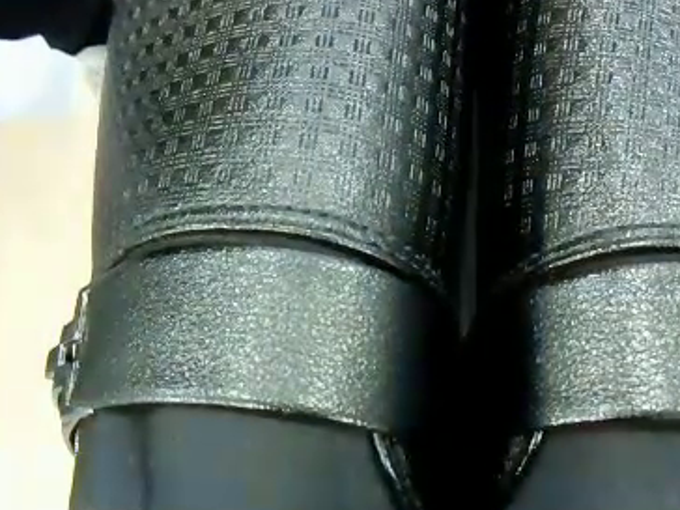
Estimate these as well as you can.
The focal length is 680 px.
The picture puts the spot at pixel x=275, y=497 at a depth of 88 mm.
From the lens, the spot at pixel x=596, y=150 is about 101 mm away.
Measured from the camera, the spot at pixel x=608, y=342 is 90 mm away.
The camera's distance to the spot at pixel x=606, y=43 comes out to 103 mm.
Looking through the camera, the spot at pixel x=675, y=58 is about 98 mm away.
